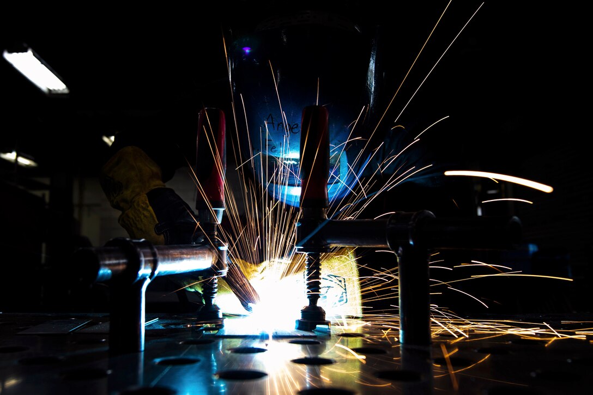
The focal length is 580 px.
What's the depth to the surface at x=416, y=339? 69.1 centimetres
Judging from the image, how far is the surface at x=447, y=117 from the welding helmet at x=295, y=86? 43.0 centimetres
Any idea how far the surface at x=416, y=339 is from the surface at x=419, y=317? 2.7 centimetres
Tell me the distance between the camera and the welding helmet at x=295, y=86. 92.7 centimetres
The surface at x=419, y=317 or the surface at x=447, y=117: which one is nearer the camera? The surface at x=419, y=317
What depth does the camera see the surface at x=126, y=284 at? 62.3 centimetres
